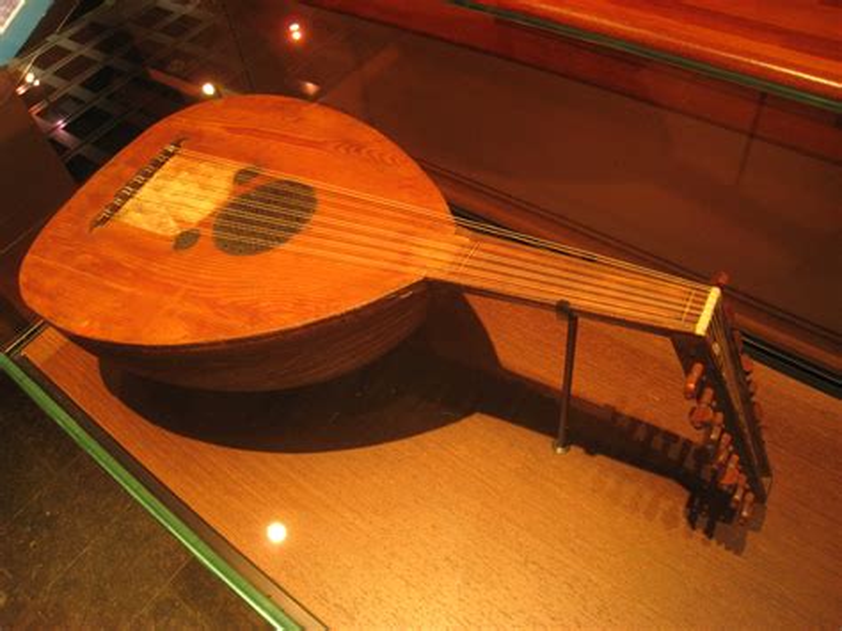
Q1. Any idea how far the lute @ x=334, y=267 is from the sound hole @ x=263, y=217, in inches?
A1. 5 inches

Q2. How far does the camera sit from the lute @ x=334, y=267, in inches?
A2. 46 inches

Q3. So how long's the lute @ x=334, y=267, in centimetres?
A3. 70 centimetres

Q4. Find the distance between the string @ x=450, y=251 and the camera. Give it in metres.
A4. 1.14 metres

